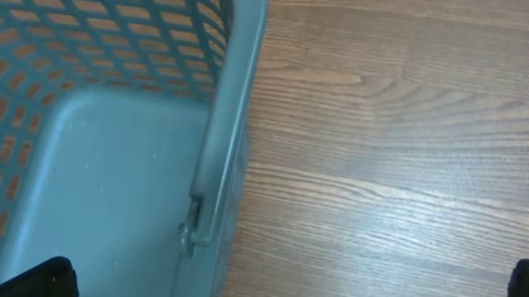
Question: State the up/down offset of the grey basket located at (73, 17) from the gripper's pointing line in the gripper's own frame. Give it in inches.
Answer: 0.6 up

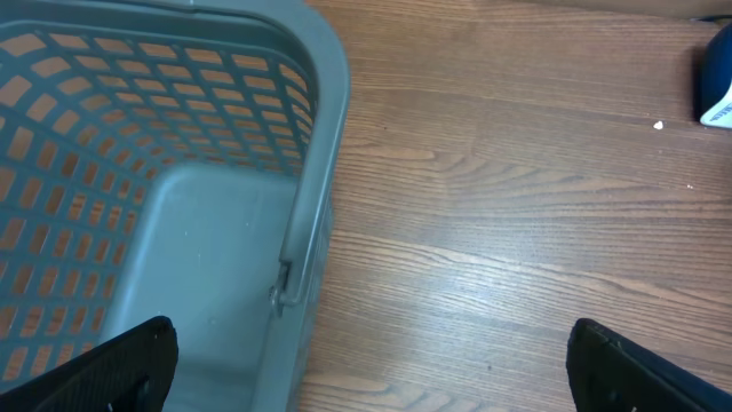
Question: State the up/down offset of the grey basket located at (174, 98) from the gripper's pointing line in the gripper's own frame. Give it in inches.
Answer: 0.6 up

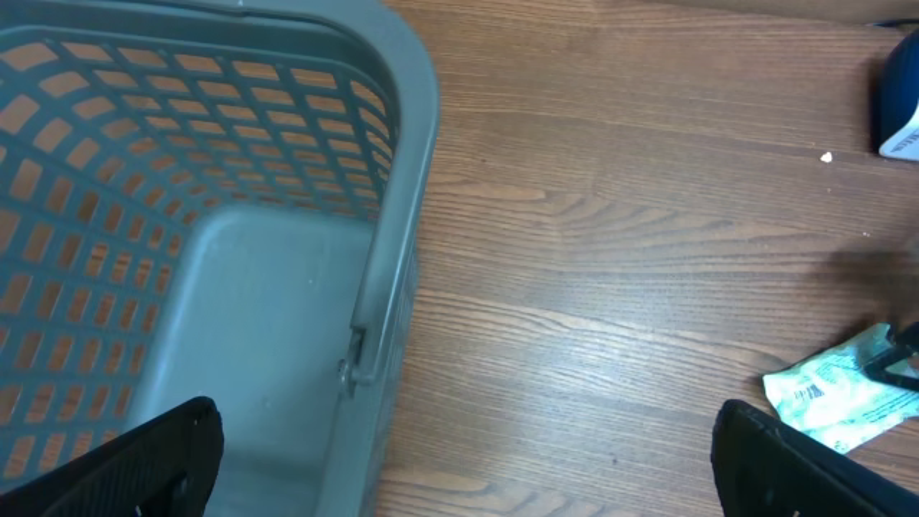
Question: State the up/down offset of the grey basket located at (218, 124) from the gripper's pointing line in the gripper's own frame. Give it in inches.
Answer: 0.6 up

